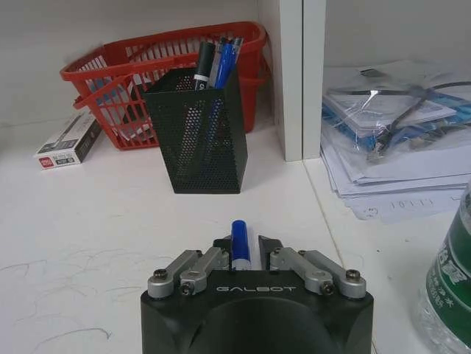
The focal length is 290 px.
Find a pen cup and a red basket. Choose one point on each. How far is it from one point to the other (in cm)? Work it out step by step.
Pen cup: at (199, 125), depth ≈ 25.2 cm
Red basket: at (110, 77), depth ≈ 32.3 cm
Offset in the image plane ≈ 12.7 cm
Depth offset = 32.3 - 25.2 = 7.1 cm
Distance = √(offset in the image plane² + depth offset²) = √(12.7² + 7.1²) = 14.5 cm
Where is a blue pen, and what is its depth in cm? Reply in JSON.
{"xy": [241, 237], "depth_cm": 22.1}
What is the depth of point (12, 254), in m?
0.268
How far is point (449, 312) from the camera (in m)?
0.138
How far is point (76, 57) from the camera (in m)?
0.476
